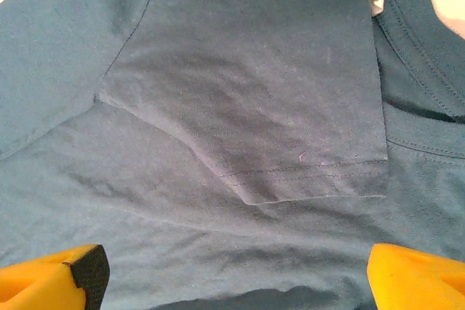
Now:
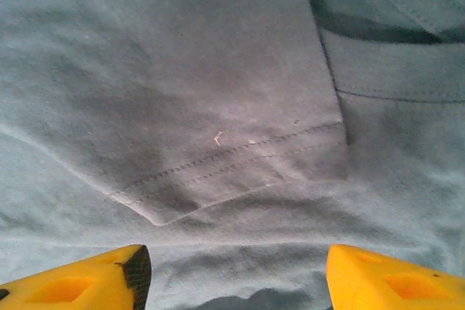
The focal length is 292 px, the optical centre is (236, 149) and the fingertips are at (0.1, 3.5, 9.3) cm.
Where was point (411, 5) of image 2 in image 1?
[439, 99]
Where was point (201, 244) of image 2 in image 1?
[260, 238]
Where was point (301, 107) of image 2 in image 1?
[362, 146]
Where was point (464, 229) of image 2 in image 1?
[462, 250]
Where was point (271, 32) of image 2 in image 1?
[353, 97]
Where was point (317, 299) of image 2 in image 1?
[343, 299]
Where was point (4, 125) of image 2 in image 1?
[166, 118]
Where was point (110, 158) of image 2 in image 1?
[230, 152]
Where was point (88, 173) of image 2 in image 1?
[214, 159]
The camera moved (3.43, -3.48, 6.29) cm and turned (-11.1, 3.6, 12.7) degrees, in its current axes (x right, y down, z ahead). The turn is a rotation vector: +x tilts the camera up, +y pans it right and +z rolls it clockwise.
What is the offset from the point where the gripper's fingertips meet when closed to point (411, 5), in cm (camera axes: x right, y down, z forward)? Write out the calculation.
Same point in image 1: (439, 99)
Lens distortion: small
Without the rotation = (439, 99) rotated by (11.1, -3.6, -12.7) degrees = (403, -2)
Disparity in x = 403 - 411 = -8 px, too small to triangulate
Depth by eye: about 8.7 cm
Right of the camera = (x - centre x) * depth / focal length = (411 - 236) * 8.7 / 292 = 5.2 cm
Down from the camera = (y - centre y) * depth / focal length = (5 - 149) * 8.7 / 292 = -4.3 cm
From the fingertips = (right, down, depth) - fingertips = (5.2, -4.3, 8.7) - (0.1, 3.5, 9.3) = (5.1, -7.8, -0.6) cm
Would the fingertips close on that exact spot? no
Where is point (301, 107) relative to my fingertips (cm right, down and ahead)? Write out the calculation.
Same point in image 1: (362, 146)
Lens distortion: small
Without the rotation = (362, 146) rotated by (11.1, -3.6, -12.7) degrees = (334, 64)
Disparity in y = 64 - 107 = -43 px
Pixels from centre = 64 - 149 = -85 px
Depth = (focal length * move down - pixels from centre * move ahead) / disparity = (292 * (-3.48) - (-85) * 6.29) / (-43) = (-1016.16 - (-534.65)) / (-43) = -481.51 / (-43) = 11.2 cm
Right of the camera = (x - centre x) * depth / focal length = (301 - 236) * 11.2 / 292 = 2.5 cm
Down from the camera = (y - centre y) * depth / focal length = (107 - 149) * 11.2 / 292 = -1.6 cm
From the fingertips = (right, down, depth) - fingertips = (2.5, -1.6, 11.2) - (0.1, 3.5, 9.3) = (2.4, -5.1, 1.9) cm
Would the fingertips close on that exact spot? no
